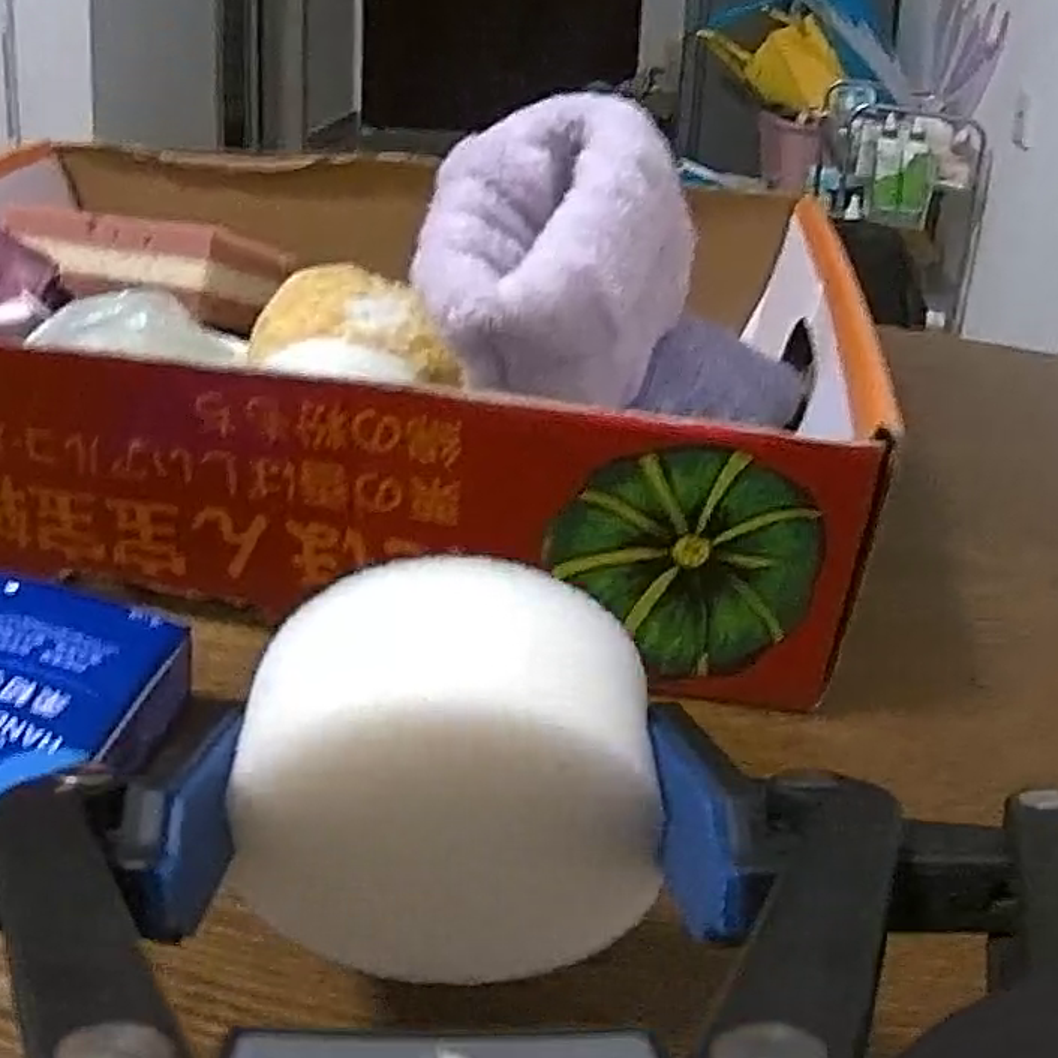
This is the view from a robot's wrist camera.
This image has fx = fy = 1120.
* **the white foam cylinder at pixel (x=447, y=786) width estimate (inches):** 1.8
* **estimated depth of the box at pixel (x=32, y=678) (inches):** 8.0
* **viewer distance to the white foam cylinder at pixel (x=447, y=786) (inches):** 4.6
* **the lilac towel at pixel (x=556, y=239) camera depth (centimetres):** 24.3
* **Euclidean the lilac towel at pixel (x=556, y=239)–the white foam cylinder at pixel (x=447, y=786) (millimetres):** 154
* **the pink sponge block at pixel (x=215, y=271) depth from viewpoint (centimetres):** 38.2
